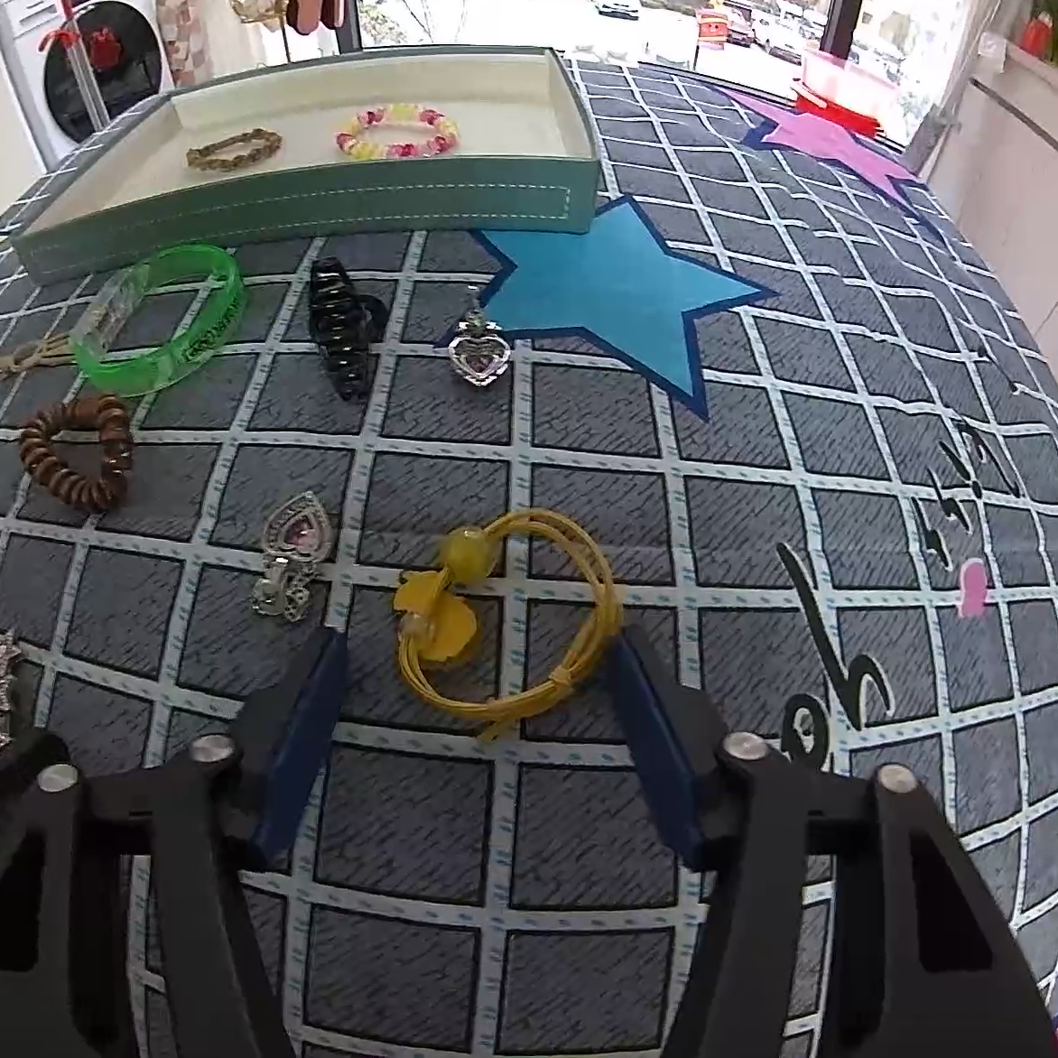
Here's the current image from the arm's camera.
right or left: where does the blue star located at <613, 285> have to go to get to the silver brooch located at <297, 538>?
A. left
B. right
A
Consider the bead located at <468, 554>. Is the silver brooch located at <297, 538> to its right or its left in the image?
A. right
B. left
B
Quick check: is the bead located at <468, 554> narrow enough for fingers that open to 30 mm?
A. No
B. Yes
B
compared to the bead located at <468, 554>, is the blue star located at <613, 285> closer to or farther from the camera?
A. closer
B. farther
B
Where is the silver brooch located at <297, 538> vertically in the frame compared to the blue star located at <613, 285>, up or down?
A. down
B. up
A
